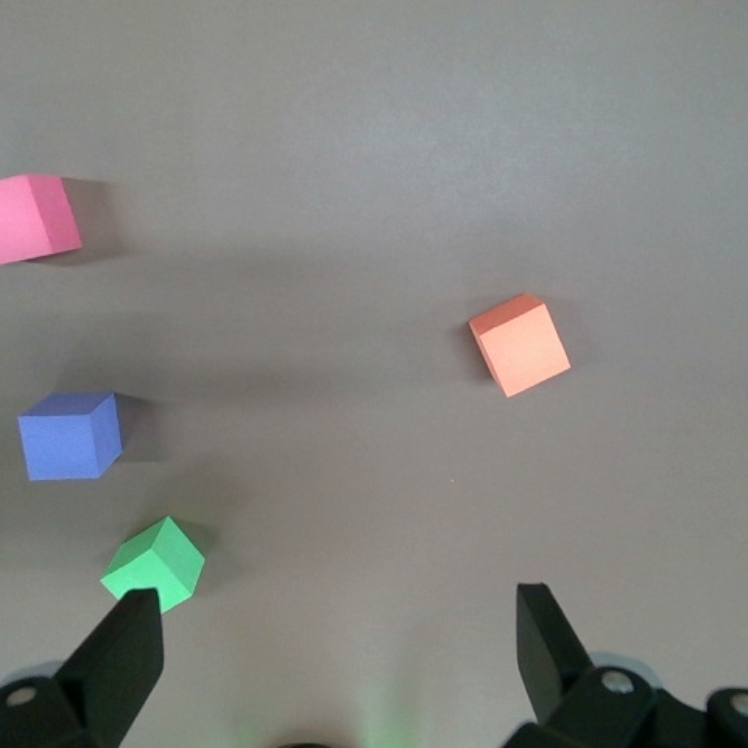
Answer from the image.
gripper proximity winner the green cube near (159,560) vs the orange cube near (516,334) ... the orange cube
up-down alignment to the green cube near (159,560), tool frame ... 15.0 cm down
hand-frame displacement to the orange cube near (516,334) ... 12.8 cm right / 5.5 cm up / 34.4 cm forward
